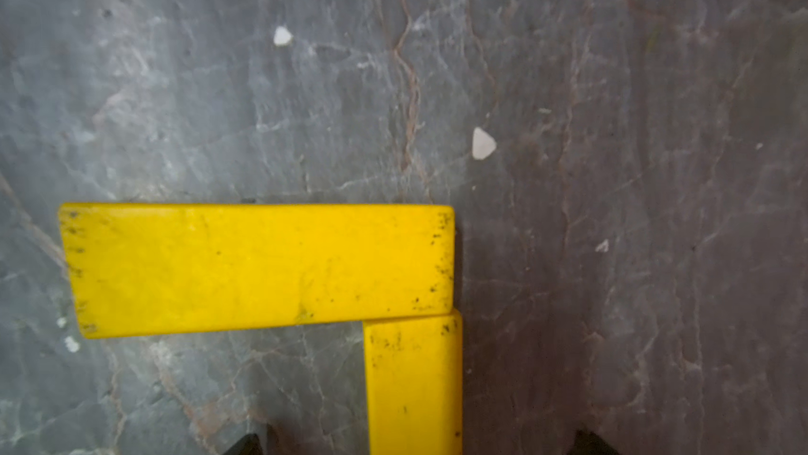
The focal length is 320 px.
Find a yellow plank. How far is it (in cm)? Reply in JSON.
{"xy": [171, 268], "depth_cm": 7.7}
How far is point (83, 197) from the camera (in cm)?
8.3
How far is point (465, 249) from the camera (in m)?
0.11
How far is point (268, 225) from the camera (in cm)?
8.1
